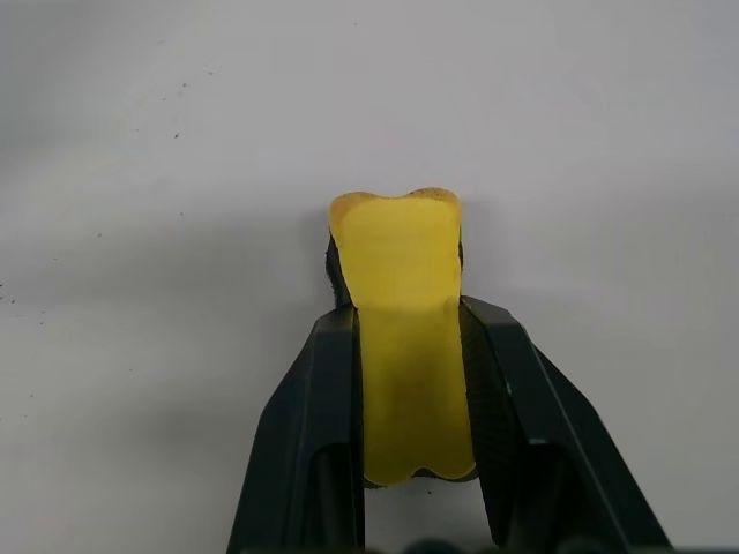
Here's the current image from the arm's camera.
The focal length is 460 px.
Query: Distance from camera to the surface at (346, 324): does it exceed 0.2 m?
Result: Nope
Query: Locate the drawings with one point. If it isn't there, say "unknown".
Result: unknown
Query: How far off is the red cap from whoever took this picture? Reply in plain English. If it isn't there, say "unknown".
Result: unknown
Query: Can you tell how far the eraser is from the camera? Reply in plain English. If it isn't there, say "unknown".
Result: Its depth is about 0.094 m.
